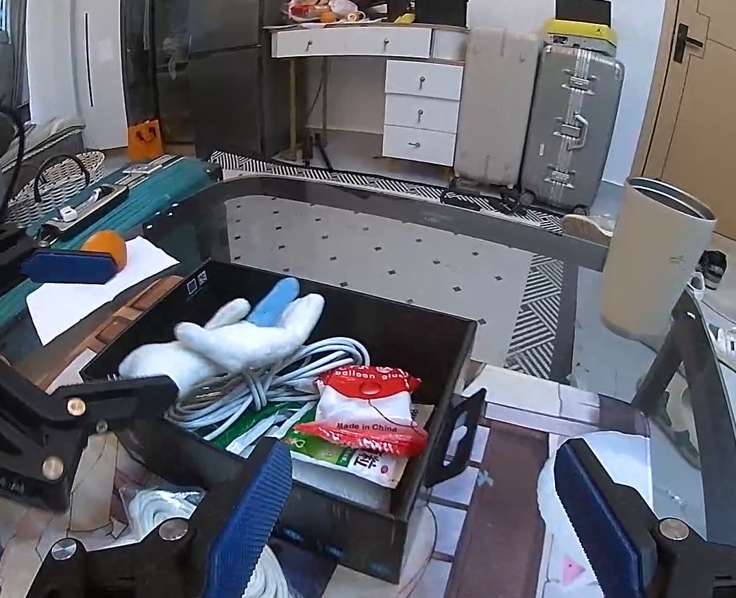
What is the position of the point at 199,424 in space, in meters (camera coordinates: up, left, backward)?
(-0.063, 0.090, -0.201)

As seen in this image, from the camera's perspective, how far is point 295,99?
2129 millimetres

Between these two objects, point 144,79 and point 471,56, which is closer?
point 471,56

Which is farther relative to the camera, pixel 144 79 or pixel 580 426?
pixel 144 79

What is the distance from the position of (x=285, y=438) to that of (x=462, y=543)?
10.4cm

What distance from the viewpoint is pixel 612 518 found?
6.5cm

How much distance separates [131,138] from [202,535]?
9.654ft

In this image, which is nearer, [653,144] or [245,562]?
[245,562]

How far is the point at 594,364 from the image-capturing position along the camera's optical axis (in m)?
0.290

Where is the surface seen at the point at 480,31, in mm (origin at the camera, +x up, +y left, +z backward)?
(1102, -408, -1415)

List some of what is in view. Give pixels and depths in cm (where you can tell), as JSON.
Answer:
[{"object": "box", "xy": [445, 357]}, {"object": "beige bin", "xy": [651, 261], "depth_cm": 26.9}, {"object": "red-and-white balloon packet", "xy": [366, 405], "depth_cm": 19.7}]

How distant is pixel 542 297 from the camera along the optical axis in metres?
0.369

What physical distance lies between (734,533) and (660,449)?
84 mm

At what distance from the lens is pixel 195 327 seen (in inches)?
7.14

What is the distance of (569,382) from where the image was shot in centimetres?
27.3

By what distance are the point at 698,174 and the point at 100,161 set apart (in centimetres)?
250.7

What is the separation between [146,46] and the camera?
6.981 ft

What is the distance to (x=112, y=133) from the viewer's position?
2.614m
